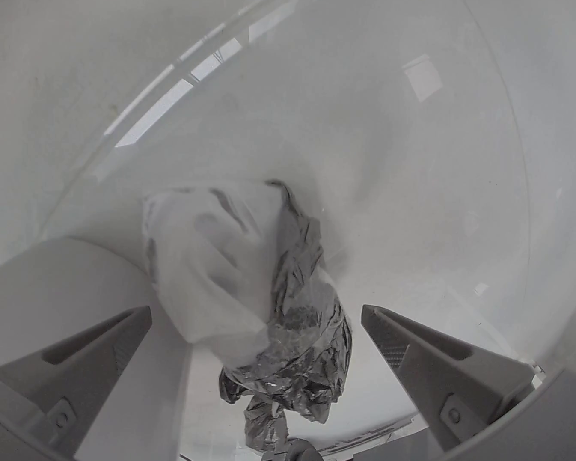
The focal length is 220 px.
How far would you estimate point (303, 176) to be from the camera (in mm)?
131

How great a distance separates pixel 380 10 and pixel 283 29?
6.4 centimetres

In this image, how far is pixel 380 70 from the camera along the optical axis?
0.356 feet

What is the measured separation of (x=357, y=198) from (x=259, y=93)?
0.088 meters

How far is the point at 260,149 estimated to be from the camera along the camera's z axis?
4.78 inches

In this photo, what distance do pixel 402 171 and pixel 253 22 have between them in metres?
0.128

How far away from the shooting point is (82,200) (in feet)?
0.386

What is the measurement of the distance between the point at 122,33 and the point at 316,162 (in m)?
0.146

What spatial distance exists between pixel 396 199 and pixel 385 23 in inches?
4.45

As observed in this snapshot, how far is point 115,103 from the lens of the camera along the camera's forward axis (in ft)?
0.313

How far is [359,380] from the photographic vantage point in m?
0.245

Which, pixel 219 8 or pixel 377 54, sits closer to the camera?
pixel 219 8

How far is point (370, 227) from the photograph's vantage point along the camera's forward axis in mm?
152

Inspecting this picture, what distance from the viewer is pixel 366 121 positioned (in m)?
0.121

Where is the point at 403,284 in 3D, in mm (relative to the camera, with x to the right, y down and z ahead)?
(98, 47, 180)

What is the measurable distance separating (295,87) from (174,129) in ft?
0.243

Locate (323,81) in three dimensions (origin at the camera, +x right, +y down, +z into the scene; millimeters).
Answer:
(23, -82, 108)

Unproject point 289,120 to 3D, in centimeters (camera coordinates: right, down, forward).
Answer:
(0.2, -6.2, 11.6)

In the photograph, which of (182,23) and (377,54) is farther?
(377,54)

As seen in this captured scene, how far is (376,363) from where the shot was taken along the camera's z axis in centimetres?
23.2
